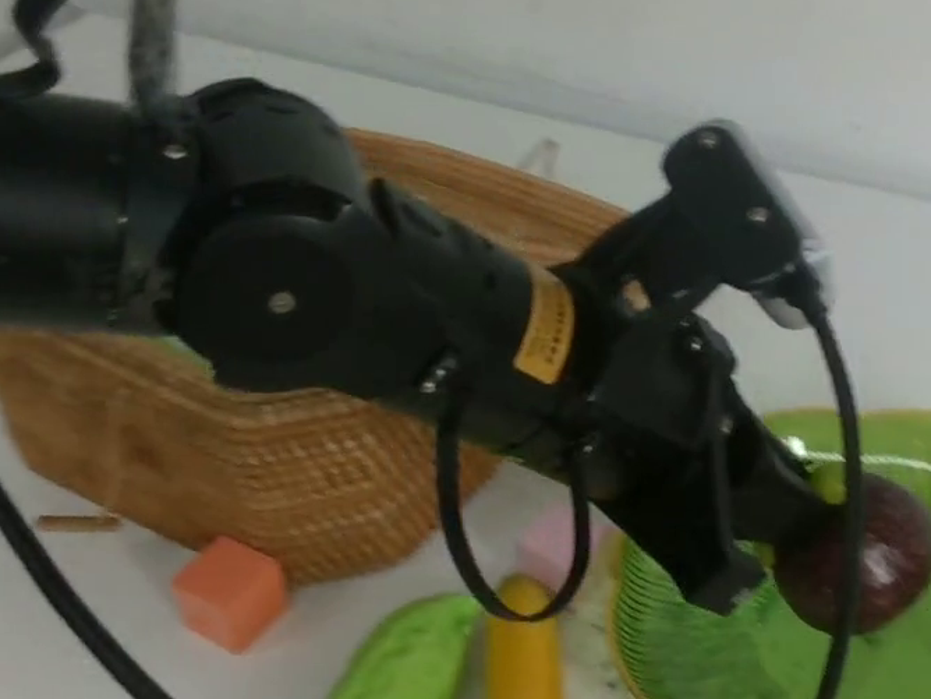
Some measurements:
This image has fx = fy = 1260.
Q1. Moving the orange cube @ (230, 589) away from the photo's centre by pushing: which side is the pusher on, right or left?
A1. right

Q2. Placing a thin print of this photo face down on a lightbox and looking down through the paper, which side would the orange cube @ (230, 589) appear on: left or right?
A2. right

